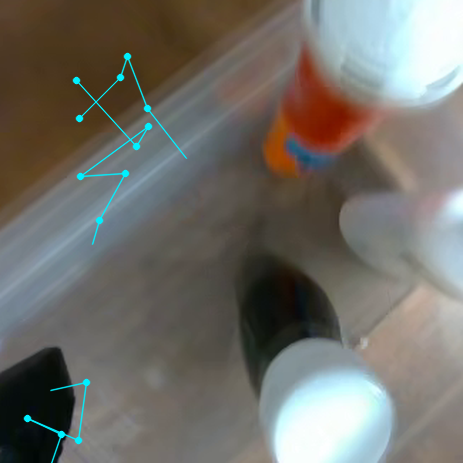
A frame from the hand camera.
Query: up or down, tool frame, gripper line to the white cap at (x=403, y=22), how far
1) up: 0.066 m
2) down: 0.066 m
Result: 1) up: 0.066 m
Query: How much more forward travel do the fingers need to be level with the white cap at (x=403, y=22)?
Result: 0.017 m
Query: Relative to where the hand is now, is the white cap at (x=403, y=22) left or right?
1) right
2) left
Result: 1) right
